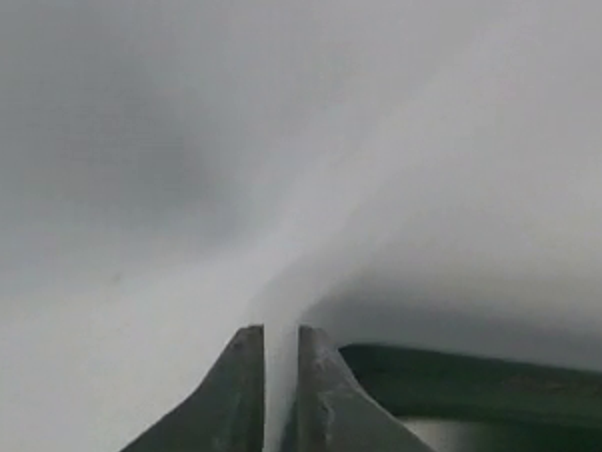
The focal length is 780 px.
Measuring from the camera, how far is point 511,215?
188 mm

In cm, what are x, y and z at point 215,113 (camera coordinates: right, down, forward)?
(-1.7, -2.3, 15.6)

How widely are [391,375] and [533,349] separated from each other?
4.9 centimetres

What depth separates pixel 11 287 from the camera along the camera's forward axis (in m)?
0.16

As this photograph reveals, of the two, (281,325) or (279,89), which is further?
(281,325)

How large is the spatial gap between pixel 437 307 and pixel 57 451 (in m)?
0.10

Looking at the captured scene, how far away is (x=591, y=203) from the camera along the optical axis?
0.19m

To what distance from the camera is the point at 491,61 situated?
0.17 meters

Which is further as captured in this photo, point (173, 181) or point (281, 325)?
point (281, 325)

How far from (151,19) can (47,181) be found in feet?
0.12

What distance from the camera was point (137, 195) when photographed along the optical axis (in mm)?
157

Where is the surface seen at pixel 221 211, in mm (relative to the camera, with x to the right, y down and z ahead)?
(-17, -3, 164)

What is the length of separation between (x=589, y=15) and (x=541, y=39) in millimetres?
13

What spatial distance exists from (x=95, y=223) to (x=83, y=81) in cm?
2.9

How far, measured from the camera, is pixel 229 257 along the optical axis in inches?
6.65

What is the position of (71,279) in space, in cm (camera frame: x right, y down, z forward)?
(-4.7, 1.1, 15.9)

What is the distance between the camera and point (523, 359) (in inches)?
8.07

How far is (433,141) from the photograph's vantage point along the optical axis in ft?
0.57

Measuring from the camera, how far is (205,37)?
150 mm

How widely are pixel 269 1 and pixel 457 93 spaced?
4.7 centimetres
